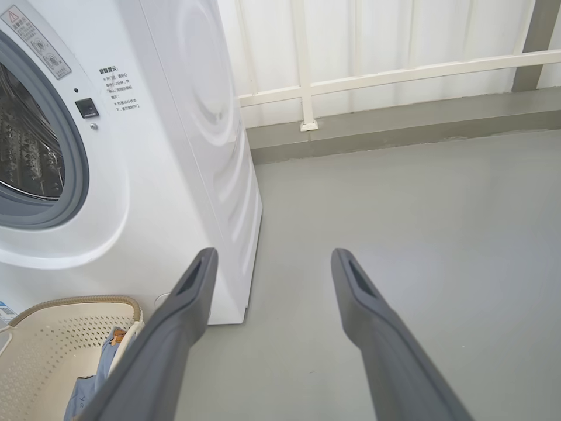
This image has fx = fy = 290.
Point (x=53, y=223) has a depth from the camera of 442mm.
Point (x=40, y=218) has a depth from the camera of 442mm.
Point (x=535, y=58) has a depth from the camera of 1011mm.
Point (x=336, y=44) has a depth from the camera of 1079mm.
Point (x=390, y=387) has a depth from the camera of 64mm.
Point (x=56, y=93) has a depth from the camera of 324mm.
